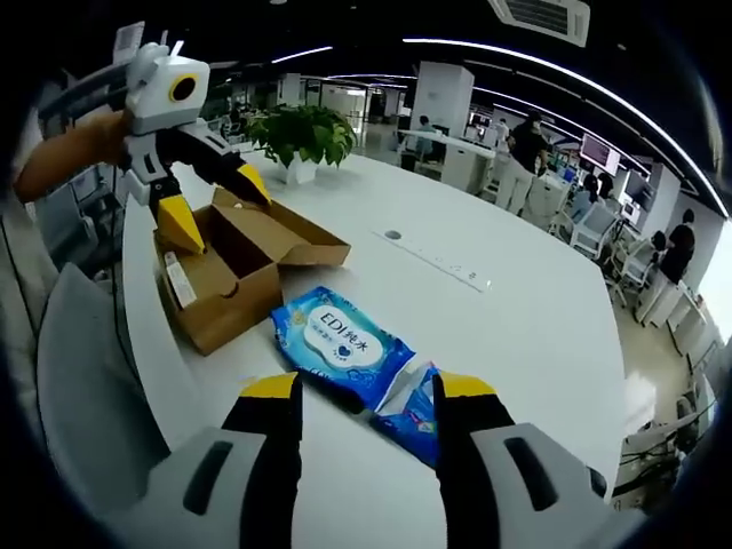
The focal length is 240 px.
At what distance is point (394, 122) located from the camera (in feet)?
17.394

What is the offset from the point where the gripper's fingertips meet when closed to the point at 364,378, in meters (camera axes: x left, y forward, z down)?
(0.015, 0.125, 0.066)

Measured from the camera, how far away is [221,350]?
28.5 cm

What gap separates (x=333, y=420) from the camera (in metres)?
0.240

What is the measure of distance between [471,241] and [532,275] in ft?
0.623

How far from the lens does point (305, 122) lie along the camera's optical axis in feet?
2.047

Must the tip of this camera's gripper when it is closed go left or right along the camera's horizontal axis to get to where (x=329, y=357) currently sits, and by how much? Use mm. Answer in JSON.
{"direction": "left", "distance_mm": 55}

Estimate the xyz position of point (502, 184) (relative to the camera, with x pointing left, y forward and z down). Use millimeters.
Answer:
(-1502, 2257, -951)

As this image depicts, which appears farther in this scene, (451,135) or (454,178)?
(451,135)

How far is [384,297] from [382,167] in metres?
0.842

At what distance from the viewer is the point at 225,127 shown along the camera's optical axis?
4.245 m

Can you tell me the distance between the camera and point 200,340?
25.1 cm

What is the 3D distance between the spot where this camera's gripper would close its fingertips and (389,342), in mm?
175

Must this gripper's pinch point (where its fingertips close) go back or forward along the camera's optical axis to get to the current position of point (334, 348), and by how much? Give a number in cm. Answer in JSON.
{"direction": "forward", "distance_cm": 14.9}

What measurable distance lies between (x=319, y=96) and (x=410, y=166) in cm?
414.9

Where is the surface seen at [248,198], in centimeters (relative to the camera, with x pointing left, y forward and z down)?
(10.6, 19.1, -6.5)

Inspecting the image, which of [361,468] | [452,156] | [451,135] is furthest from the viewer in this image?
[451,135]

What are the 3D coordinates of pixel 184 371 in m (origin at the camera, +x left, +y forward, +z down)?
(0.255, 0.243, 0.141)

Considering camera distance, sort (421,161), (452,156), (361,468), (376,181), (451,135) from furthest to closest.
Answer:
(451,135)
(421,161)
(452,156)
(376,181)
(361,468)

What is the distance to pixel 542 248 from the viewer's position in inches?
25.47

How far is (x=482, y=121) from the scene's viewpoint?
5024 mm

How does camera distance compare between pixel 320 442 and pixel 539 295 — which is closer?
pixel 320 442

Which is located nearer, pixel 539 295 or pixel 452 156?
pixel 539 295

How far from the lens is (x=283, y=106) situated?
1.963 feet

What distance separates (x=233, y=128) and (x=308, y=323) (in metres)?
6.326

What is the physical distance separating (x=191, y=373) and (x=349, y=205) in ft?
1.922

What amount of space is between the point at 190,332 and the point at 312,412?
0.180 metres
